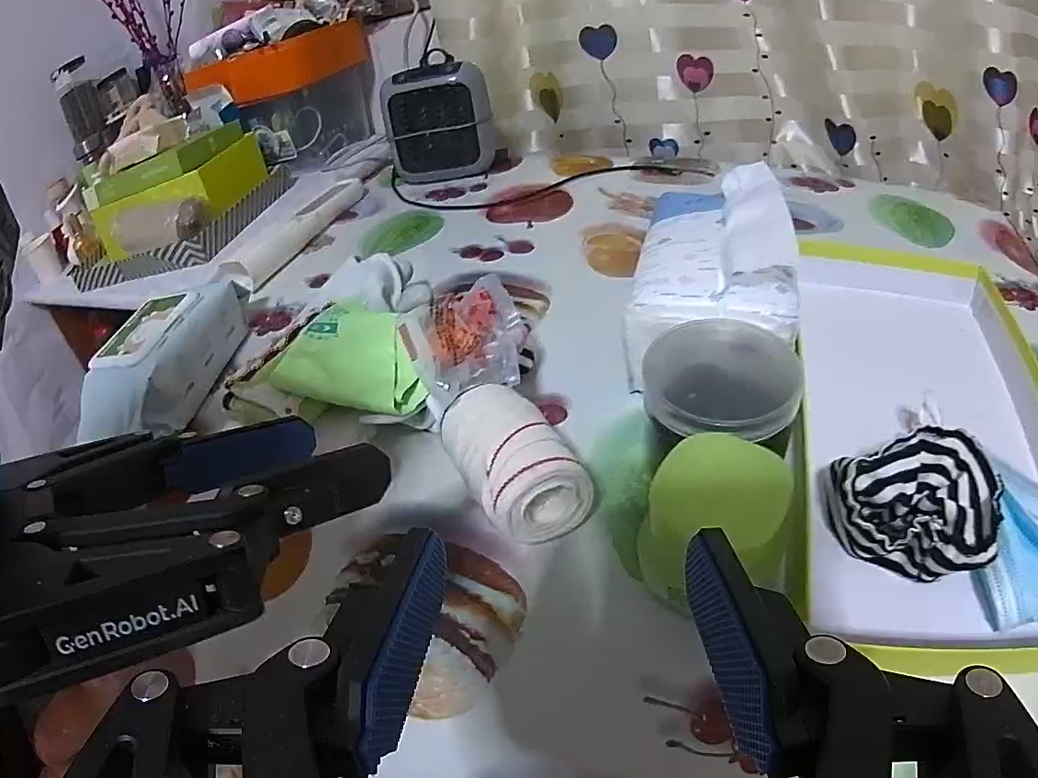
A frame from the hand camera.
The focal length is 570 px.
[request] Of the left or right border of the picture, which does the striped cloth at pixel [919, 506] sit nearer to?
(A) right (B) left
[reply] A
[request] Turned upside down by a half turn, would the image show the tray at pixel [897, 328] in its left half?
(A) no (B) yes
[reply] B
